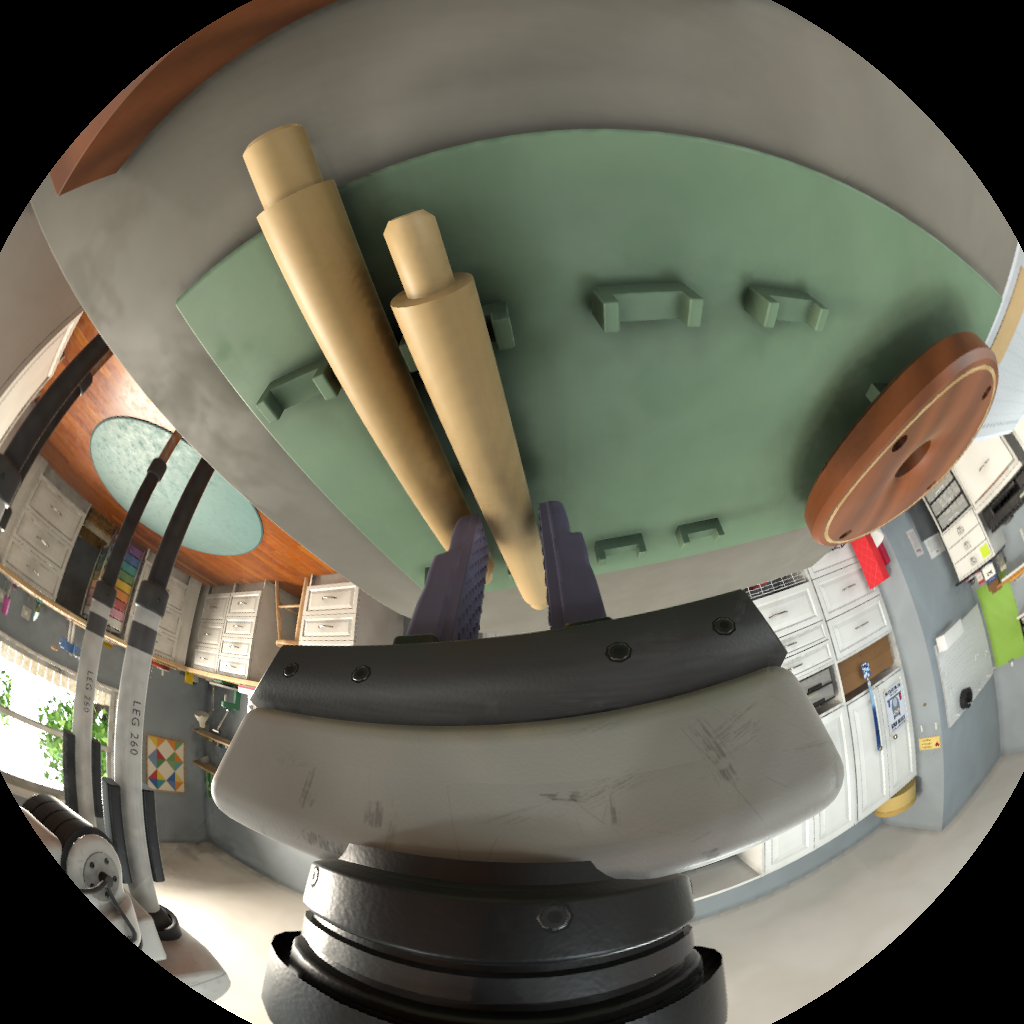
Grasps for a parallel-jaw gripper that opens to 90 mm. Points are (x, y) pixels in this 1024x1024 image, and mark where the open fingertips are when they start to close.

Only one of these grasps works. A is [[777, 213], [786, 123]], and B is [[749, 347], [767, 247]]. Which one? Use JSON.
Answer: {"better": "B", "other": "misses"}

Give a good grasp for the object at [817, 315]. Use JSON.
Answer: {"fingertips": [[771, 340], [789, 263]]}

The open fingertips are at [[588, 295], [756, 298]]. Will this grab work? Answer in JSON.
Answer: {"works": false, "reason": "blocked"}

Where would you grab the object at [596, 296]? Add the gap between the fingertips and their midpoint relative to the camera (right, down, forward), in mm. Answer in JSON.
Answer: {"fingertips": [[640, 344], [641, 251]], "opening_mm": 33, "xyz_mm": [40, -65, 88]}

